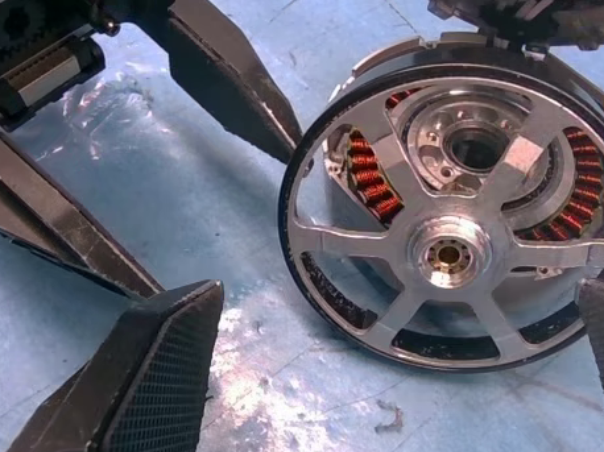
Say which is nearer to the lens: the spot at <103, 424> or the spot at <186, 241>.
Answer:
the spot at <103, 424>
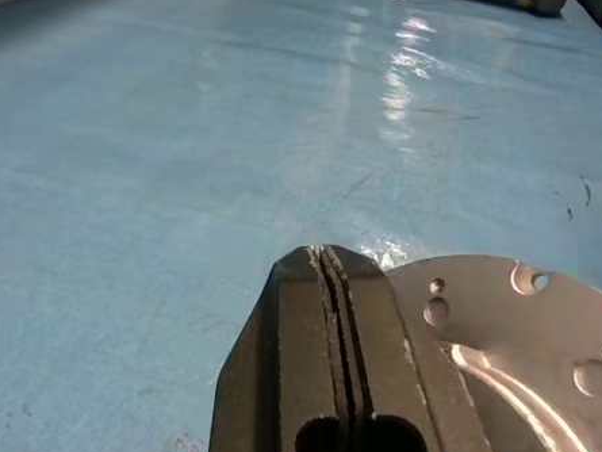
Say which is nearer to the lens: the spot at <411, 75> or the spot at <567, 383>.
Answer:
the spot at <567, 383>
